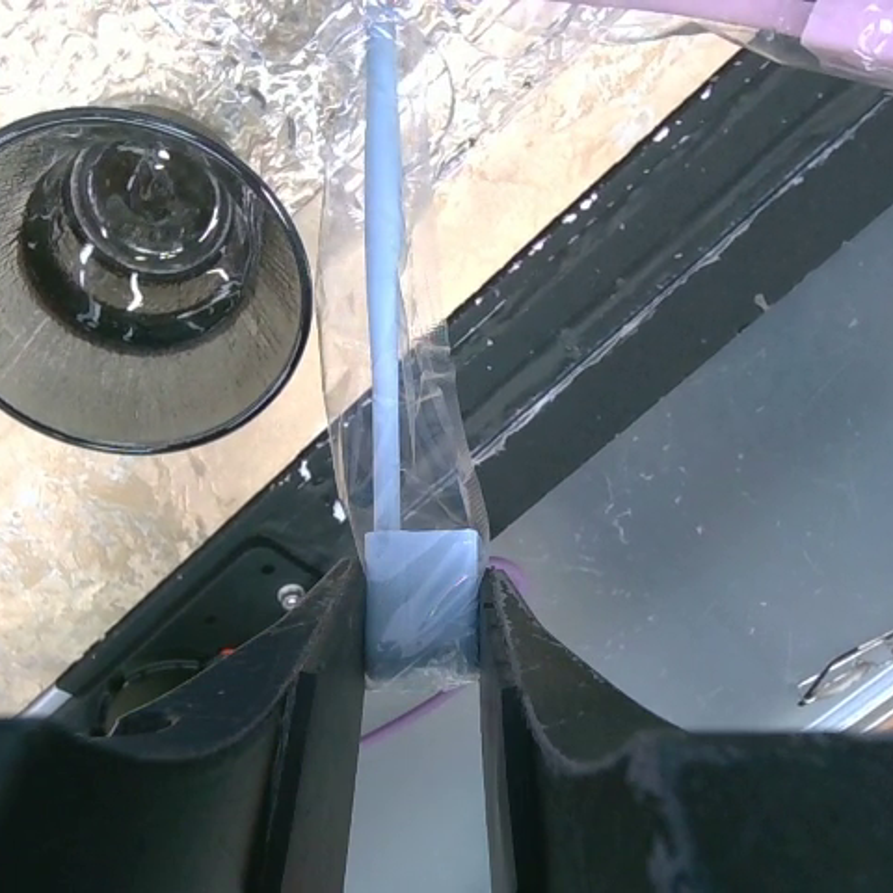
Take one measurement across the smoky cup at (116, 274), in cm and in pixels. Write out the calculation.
Real span ~ 8.0 cm
Edge pixels: (116, 108), (116, 451)
Apparent span = 451 - 108 = 343 px
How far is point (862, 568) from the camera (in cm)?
50.9
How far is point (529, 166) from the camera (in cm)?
29.4
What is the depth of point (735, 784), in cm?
3.1
